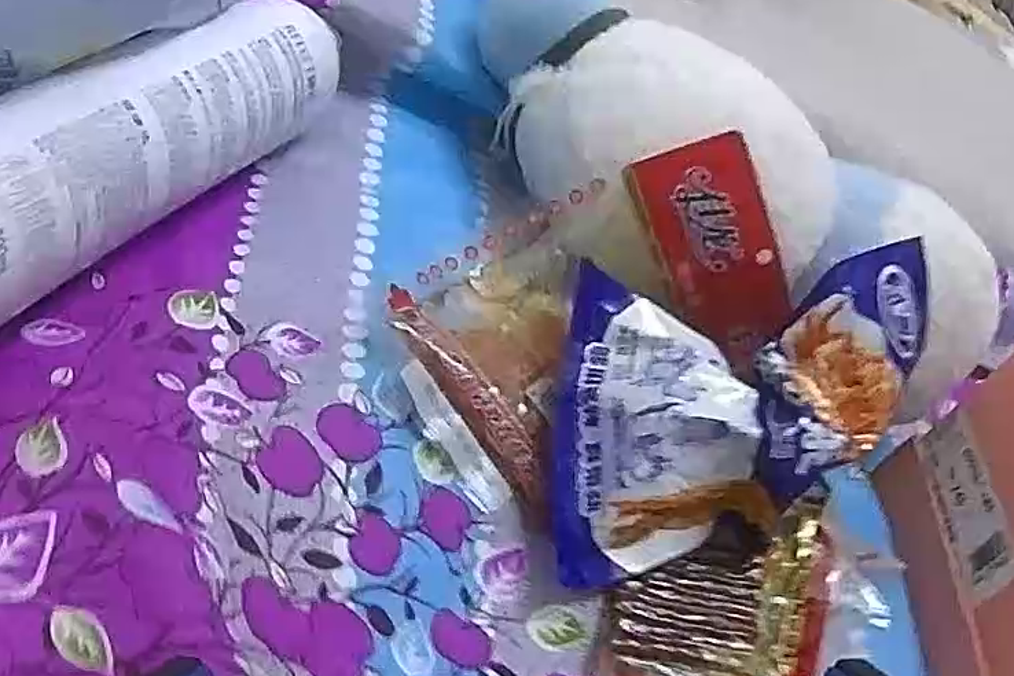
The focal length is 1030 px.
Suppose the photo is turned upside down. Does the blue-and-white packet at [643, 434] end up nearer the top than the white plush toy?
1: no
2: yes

2

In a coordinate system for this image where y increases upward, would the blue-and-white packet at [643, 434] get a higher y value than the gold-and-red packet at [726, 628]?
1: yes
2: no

1

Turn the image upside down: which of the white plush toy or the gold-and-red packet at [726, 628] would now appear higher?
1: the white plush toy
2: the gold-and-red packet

2

